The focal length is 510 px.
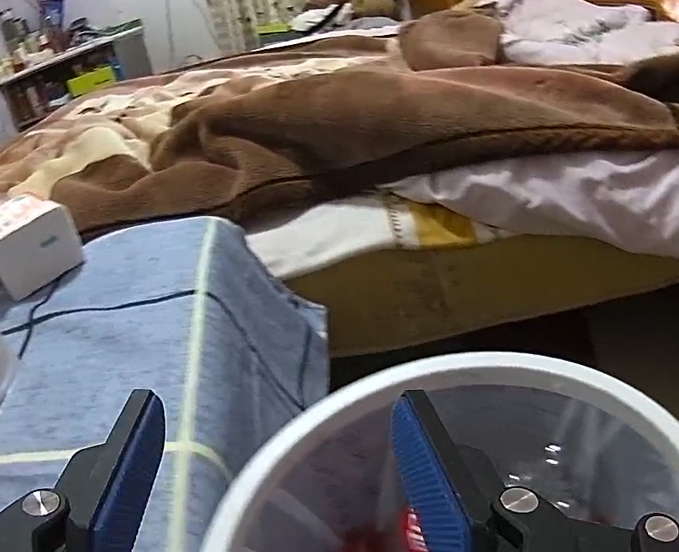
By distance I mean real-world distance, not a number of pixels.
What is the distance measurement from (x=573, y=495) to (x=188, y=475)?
0.225 meters

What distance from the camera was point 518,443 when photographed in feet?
0.909

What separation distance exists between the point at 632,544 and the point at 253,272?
458 mm

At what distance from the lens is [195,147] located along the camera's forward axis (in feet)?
2.548

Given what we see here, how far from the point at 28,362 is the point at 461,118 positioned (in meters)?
0.553

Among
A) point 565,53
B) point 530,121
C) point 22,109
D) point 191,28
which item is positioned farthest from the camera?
point 191,28

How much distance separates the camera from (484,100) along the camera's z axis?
0.628 m

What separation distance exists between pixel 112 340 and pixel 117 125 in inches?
27.64

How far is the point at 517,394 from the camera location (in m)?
0.268

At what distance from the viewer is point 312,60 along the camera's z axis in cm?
144.7

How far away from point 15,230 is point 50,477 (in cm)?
26.8

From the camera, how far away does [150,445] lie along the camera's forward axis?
105mm

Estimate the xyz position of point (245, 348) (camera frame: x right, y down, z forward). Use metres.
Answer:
(-0.074, 0.058, 0.403)

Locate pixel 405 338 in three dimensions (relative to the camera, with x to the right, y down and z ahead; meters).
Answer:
(0.091, 0.085, 0.692)

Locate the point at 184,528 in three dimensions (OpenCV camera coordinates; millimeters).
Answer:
(-72, 122, 218)

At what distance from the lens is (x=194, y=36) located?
7.990 ft

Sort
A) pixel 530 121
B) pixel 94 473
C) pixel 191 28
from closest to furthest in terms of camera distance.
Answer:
1. pixel 94 473
2. pixel 530 121
3. pixel 191 28

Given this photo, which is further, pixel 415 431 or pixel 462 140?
pixel 462 140

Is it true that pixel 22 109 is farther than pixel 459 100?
Yes

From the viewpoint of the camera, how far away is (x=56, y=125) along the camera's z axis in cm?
133.7

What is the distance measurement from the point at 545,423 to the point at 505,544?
8.45 inches

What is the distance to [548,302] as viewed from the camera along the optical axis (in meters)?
0.677

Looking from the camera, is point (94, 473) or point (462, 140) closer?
point (94, 473)
